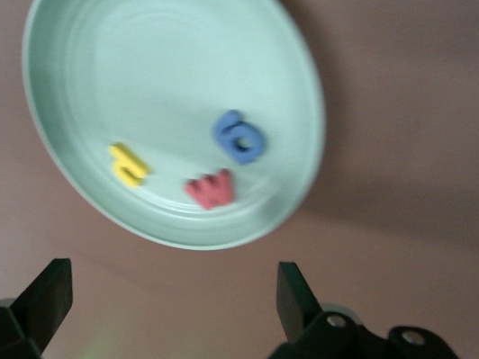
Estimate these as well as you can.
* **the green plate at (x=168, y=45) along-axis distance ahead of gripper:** 5.9 cm
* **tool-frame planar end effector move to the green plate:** left by 0.7 cm, then up by 11.9 cm
